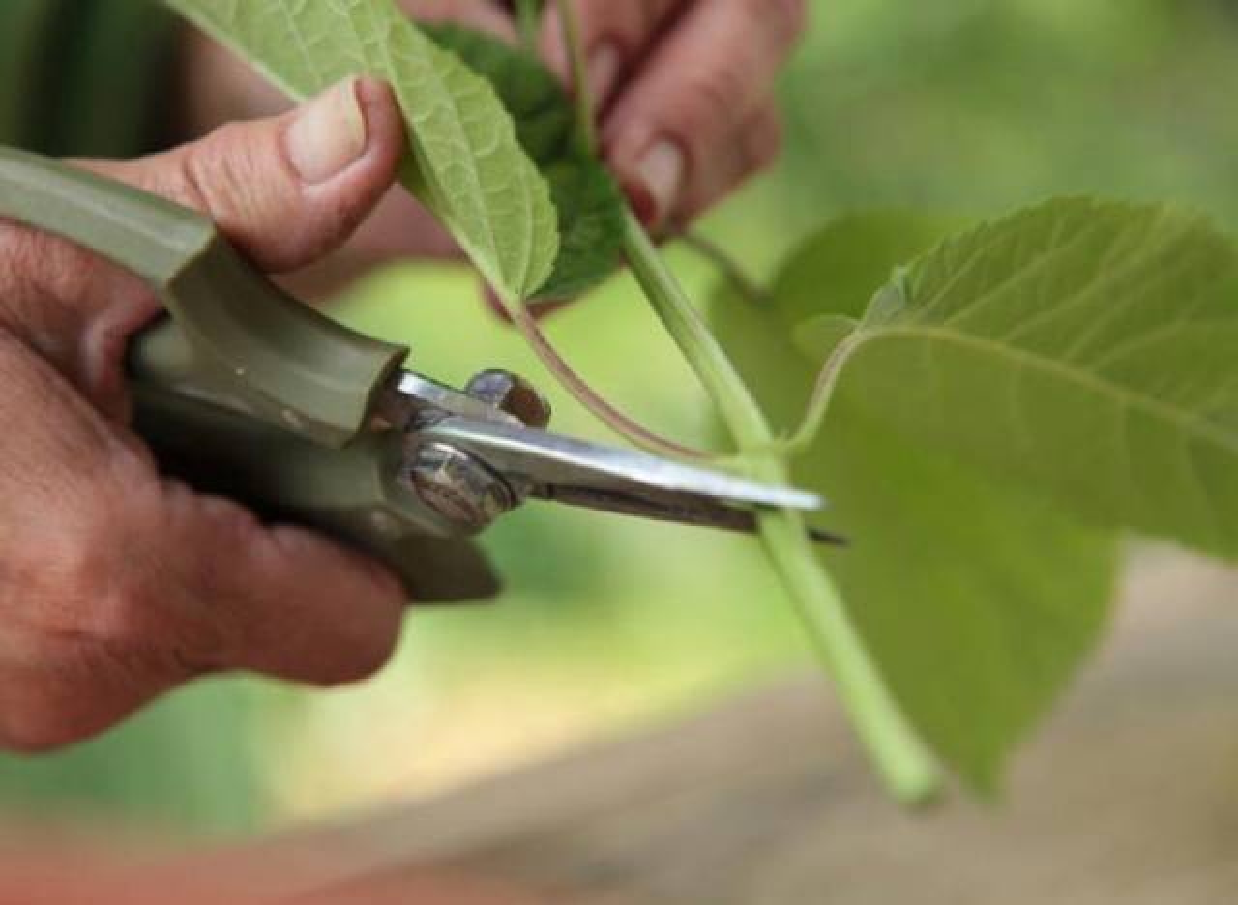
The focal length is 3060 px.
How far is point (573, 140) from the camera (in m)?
0.491
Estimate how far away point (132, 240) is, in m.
0.408
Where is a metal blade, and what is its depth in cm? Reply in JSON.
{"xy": [602, 468], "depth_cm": 40.4}
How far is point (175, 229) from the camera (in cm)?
40.8
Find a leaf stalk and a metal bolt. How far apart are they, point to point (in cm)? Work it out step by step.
Leaf stalk: pixel (794, 536), depth ≈ 39.3 cm
Metal bolt: pixel (461, 488), depth ≈ 42.4 cm
Offset in the image plane ≈ 4.5 cm
Depth offset = 42.4 − 39.3 = 3.1 cm
Distance = √(offset in the image plane² + depth offset²) = √(4.5² + 3.1²) = 5.5 cm
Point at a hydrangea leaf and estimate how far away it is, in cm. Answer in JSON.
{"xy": [925, 519], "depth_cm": 53.2}
